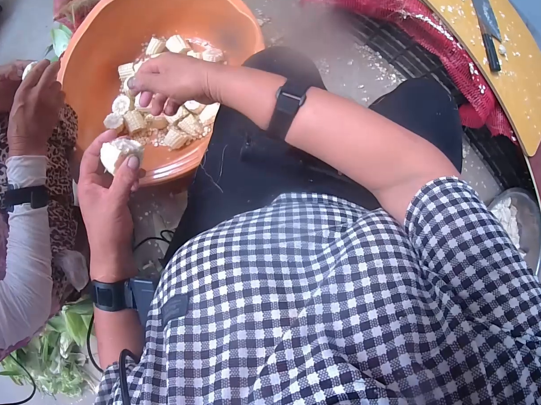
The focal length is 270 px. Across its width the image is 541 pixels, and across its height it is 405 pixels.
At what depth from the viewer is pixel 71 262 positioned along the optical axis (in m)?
0.39

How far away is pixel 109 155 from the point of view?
0.842 feet

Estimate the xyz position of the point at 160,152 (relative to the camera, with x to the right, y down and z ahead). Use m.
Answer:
(-0.281, -0.135, 0.655)

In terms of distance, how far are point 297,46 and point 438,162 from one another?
0.61m

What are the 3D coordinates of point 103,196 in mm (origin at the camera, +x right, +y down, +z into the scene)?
(-174, -10, 246)

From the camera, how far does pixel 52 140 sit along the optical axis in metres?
0.40

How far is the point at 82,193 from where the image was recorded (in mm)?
246

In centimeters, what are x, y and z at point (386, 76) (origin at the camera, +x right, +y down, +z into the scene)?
(34.3, -37.6, 68.9)

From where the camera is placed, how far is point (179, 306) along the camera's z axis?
0.664ft

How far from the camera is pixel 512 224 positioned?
645mm

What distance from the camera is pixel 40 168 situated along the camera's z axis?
26.1 cm

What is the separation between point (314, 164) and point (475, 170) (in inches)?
30.90

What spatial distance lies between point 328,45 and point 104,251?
2.444 ft

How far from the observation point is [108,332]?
257mm

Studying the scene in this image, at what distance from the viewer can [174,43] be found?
0.60 meters
